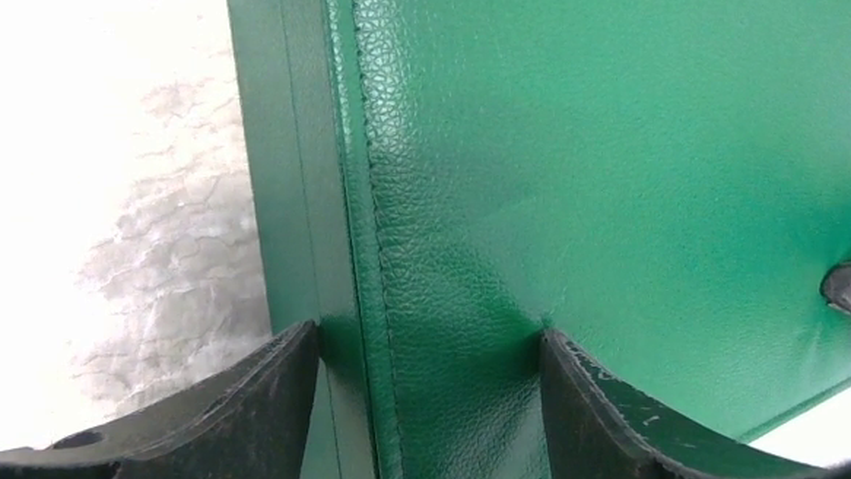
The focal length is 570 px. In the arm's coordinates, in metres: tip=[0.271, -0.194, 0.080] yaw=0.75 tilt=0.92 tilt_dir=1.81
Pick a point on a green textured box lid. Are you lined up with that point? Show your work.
Green textured box lid: at (597, 129)
Going straight down, the gripper lands at: (429, 340)
Error right in the picture ≈ 0.038 m
Error up in the picture ≈ 0.055 m
Picture right, in the arm's axes = (cos(yaw), sin(yaw)) = (cos(0.75), sin(0.75)) = (0.732, 0.682)
Picture up, in the arm's axes = (-sin(yaw), cos(yaw)) = (-0.682, 0.732)
Move = error right × picture right + error up × picture up = 0.038 × (0.732, 0.682) + 0.055 × (-0.682, 0.732) = (-0.010, 0.066) m
New position = tip + move = (0.271, -0.194) + (-0.010, 0.066) = (0.261, -0.128) m
Distance to move = √((-0.010)² + 0.066²) = 0.067 m
Lined up (within 0.02 m)? 0.067 ≥ 0.02, so no
